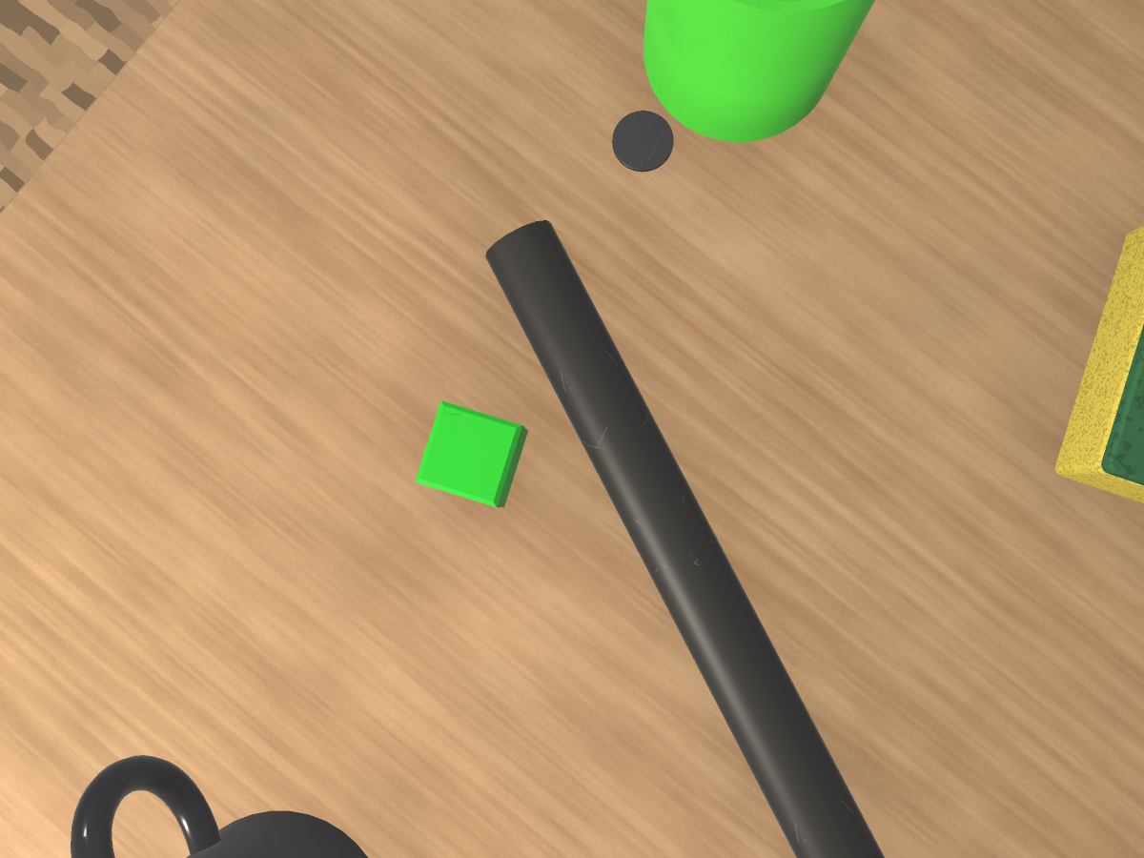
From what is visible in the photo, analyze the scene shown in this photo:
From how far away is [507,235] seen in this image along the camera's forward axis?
315 mm

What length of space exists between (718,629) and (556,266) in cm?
12.7

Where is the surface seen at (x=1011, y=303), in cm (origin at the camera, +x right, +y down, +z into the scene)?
(15.1, -4.3, 33.4)

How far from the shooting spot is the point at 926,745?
12.73 inches

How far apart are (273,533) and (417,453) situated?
0.187 feet

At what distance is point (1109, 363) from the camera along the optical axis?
12.34 inches

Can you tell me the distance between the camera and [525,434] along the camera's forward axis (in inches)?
12.93

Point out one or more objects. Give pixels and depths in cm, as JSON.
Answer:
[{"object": "block", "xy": [472, 455], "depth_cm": 30.8}]

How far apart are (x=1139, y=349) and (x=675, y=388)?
144 millimetres

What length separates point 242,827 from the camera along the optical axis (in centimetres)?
31.5

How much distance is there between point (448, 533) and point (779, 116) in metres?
0.18

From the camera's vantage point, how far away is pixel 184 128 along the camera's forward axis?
0.35 m

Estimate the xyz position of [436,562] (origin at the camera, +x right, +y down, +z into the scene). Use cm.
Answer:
(-4.7, 4.6, 33.3)

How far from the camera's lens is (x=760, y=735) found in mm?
302

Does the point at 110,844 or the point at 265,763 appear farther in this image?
the point at 265,763

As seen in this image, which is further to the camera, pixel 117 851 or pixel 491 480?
pixel 117 851

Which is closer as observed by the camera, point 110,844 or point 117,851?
point 110,844

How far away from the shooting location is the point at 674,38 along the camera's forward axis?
0.29 meters
